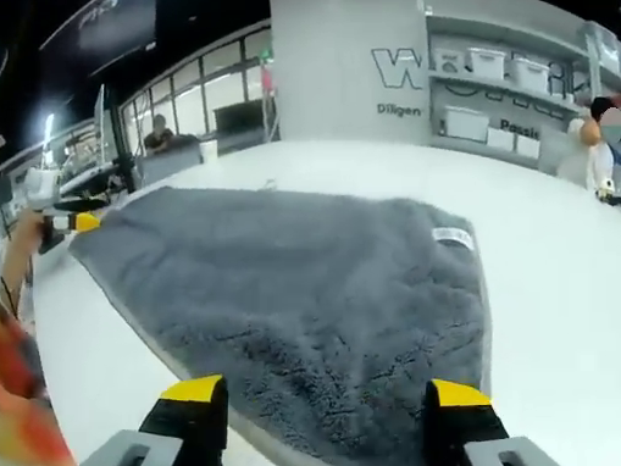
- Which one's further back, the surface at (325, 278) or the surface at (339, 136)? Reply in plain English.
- That would be the surface at (339, 136).
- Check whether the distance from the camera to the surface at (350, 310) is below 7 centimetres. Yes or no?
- no
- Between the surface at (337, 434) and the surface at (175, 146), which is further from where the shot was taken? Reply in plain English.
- The surface at (175, 146) is further.
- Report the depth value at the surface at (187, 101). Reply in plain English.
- The depth is 430 centimetres.
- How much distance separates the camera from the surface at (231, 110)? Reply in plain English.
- The camera is 372 centimetres from the surface at (231, 110).
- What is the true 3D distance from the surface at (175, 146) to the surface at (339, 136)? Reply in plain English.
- Roughly 186 centimetres.
